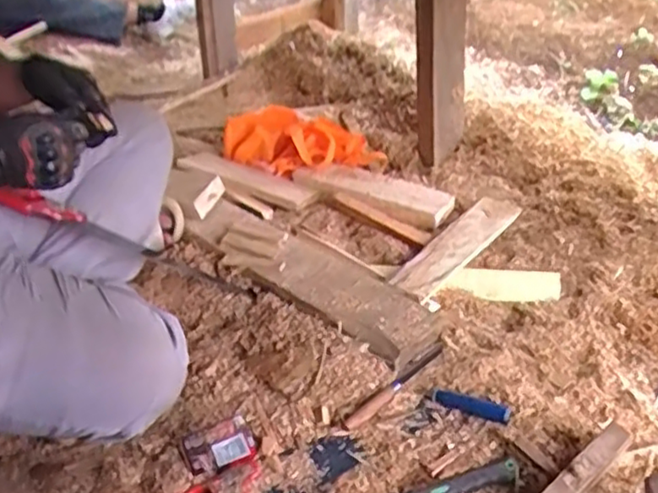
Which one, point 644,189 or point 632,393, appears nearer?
point 632,393

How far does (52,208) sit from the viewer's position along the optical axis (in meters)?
1.041

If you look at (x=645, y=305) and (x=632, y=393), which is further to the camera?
(x=645, y=305)

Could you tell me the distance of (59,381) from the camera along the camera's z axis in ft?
2.576

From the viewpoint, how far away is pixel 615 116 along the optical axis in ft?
8.412

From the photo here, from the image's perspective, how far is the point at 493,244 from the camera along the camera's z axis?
4.088 feet

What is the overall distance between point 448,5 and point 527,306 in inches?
22.39

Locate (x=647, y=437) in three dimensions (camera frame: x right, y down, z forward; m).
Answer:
(0.415, 0.249, 0.883)

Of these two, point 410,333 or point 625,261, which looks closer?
point 410,333

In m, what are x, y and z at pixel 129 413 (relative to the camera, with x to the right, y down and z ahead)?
(-0.249, 0.209, 0.849)

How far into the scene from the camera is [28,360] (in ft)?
2.639

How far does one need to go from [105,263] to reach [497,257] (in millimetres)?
684

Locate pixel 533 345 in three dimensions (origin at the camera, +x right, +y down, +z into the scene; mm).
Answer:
(308, 149, 1020)

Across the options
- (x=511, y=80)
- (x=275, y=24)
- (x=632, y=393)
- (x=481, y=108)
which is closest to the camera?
(x=632, y=393)

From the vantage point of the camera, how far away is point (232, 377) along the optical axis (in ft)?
3.415

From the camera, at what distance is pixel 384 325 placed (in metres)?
1.043

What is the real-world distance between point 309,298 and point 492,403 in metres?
0.331

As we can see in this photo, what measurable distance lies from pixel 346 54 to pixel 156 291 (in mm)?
784

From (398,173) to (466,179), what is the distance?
0.489ft

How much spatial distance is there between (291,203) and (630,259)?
65.3 cm

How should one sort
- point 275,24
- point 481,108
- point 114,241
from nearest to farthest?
point 114,241, point 481,108, point 275,24

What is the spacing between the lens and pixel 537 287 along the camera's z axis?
1.146m

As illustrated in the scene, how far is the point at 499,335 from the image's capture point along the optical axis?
1.056 m
